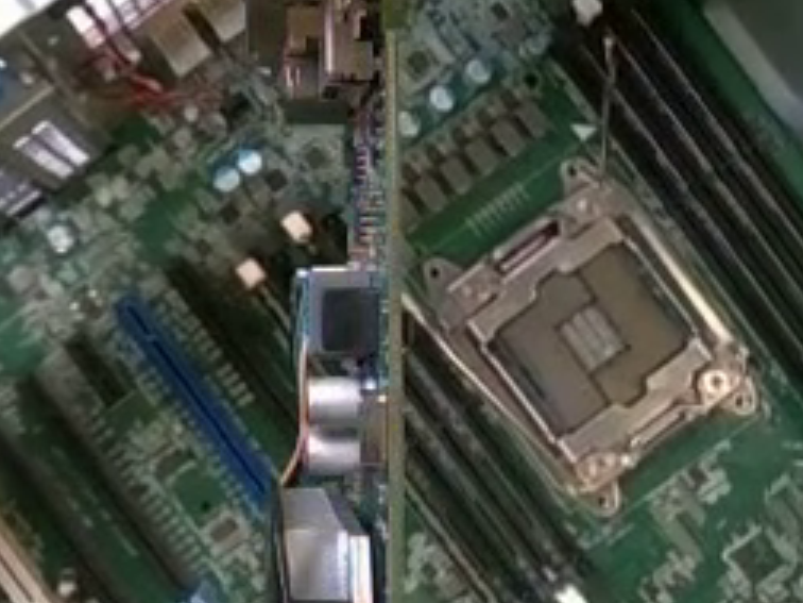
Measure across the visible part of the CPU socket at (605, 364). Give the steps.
Physical span: about 8.2 cm
Edges: (516, 234), (659, 442)
Apparent span = sqrt((659 - 516)^2 + (442 - 234)^2) = 252 px
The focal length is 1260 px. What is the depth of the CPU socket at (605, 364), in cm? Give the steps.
Depth = focal length * physical span / apparent span = 1260 * 8.2 / 252 = 41.0 cm
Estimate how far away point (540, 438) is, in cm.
40.8
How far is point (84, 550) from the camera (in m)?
0.415
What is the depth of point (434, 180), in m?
0.407
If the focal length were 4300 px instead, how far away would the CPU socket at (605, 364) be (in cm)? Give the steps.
Depth = focal length * physical span / apparent span = 4300 * 8.2 / 252 = 139.9 cm
